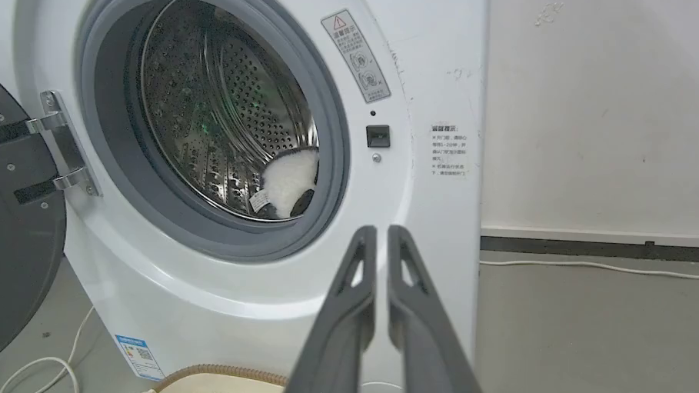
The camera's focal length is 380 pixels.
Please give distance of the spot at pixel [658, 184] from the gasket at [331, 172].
77.4 cm
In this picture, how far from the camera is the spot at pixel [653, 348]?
62.6 cm
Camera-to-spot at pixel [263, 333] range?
52.4 cm
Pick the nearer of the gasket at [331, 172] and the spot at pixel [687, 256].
the gasket at [331, 172]
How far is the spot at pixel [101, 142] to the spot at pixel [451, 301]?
46.4 cm
